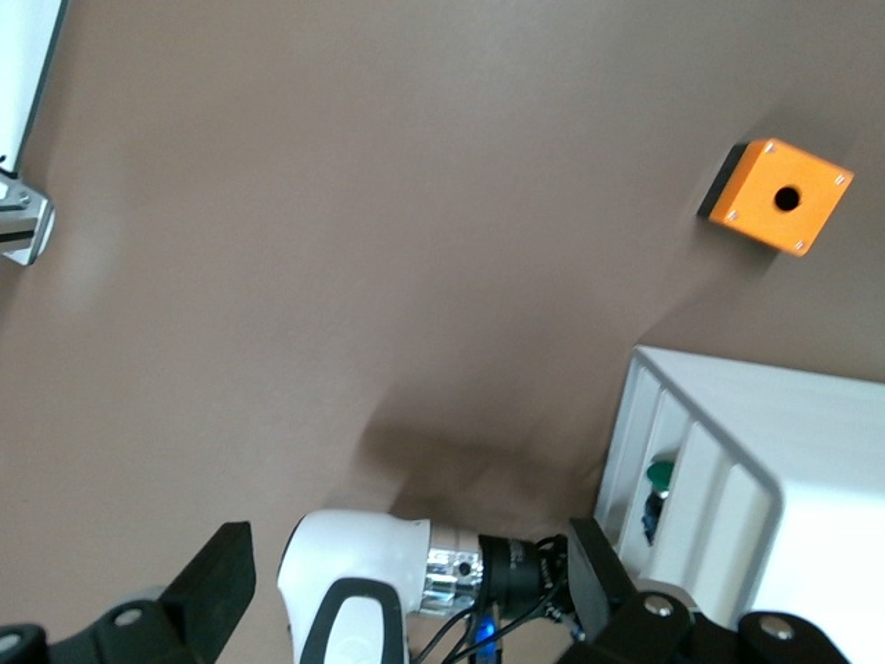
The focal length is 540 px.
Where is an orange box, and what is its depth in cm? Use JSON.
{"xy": [781, 192], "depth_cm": 44.5}
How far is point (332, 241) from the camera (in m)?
0.54
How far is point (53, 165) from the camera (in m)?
0.53
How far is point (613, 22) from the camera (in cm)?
46.3
